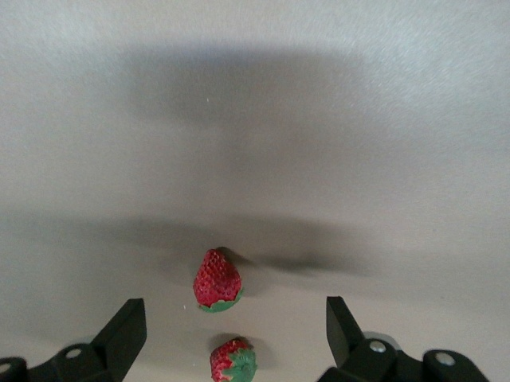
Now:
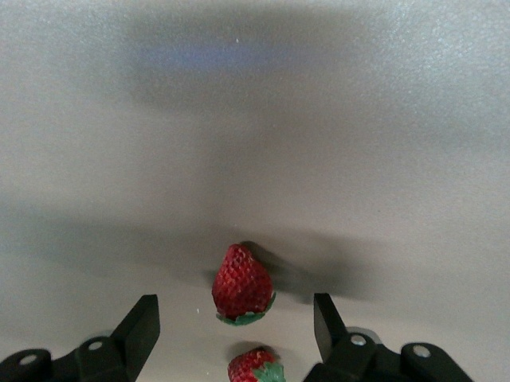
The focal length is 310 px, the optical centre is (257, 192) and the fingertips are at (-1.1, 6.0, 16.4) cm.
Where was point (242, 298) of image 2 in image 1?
[215, 290]
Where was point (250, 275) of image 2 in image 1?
[222, 272]
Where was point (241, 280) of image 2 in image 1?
[215, 276]
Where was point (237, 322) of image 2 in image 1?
[212, 309]
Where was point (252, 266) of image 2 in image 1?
[224, 265]
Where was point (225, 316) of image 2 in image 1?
[203, 304]
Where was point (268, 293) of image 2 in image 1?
[236, 285]
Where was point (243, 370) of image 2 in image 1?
[221, 355]
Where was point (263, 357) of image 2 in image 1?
[237, 345]
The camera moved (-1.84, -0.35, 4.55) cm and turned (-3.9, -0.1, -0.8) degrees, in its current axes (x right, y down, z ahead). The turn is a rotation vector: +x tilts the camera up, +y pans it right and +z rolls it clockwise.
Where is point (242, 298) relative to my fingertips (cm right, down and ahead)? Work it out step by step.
Same point in image 1: (215, 290)
Lens distortion: small
Without the rotation = (215, 290) rotated by (3.9, 0.1, 0.8) degrees = (215, 267)
Parallax in y = 267 − 298 = -31 px
Pixels from centre = 267 − 192 = 75 px
Depth = (focal length × move down − pixels from centre × move ahead) ÷ parallax = (310 × (-0.35) − 75 × 4.55) ÷ (-31) = (-108.5 − 341.25) ÷ (-31) = -449.75 ÷ (-31) = 14.5 cm
Right of the camera = (x − centre x) × depth ÷ focal length = (242 − 257) × 14.5 ÷ 310 = -0.7 cm
Down from the camera = (y − centre y) × depth ÷ focal length = (298 − 192) × 14.5 ÷ 310 = 5.0 cm
From the fingertips = (right, down, depth) − fingertips = (-0.7, 5.0, 14.5) − (-1.1, 6.0, 16.4) = (0.4, -1.0, -1.9) cm
If I closed now, would that point be between the fingertips? maybe
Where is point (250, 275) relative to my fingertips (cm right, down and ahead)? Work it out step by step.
Same point in image 1: (222, 272)
Lens distortion: small
Without the rotation = (222, 272) rotated by (3.9, 0.1, 0.8) degrees = (222, 249)
Parallax in x = 222 − 250 = -28 px
Pixels from centre = 222 − 257 = -35 px
Depth = (focal length × move right − pixels from centre × move ahead) ÷ parallax = (310 × (-1.84) − (-35) × 4.55) ÷ (-28) = (-570.4 − (-159.25)) ÷ (-28) = -411.15 ÷ (-28) = 14.7 cm
Right of the camera = (x − centre x) × depth ÷ focal length = (250 − 257) × 14.7 ÷ 310 = -0.3 cm
Down from the camera = (y − centre y) × depth ÷ focal length = (275 − 192) × 14.7 ÷ 310 = 3.9 cm
From the fingertips = (right, down, depth) − fingertips = (-0.3, 3.9, 14.7) − (-1.1, 6.0, 16.4) = (0.8, -2.1, -1.7) cm
If I closed now, would that point be between the fingertips? no
